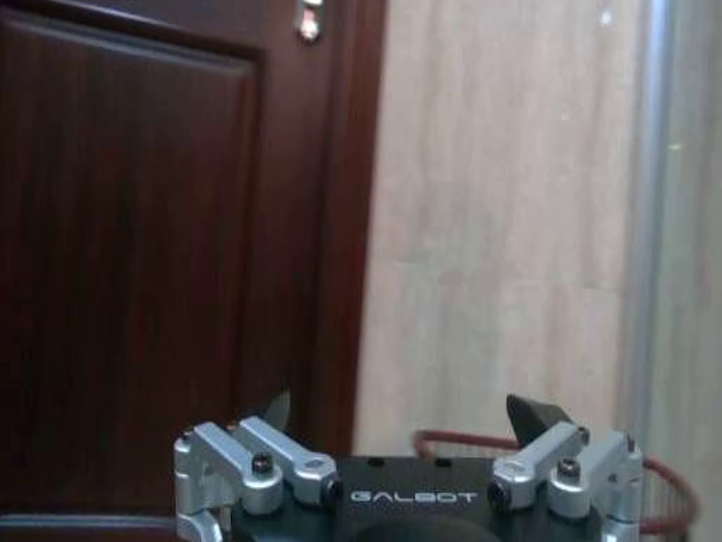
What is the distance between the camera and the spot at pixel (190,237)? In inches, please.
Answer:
Its depth is about 30.9 inches.
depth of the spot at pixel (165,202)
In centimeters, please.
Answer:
Maybe 77.6 centimeters.
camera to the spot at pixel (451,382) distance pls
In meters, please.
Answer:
Close to 0.752 meters.
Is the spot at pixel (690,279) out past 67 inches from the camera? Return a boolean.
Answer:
false
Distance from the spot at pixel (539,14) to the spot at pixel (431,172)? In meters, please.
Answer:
About 0.294 meters, straight-line.
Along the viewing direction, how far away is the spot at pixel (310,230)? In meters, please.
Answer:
Somewhere near 0.816 meters.
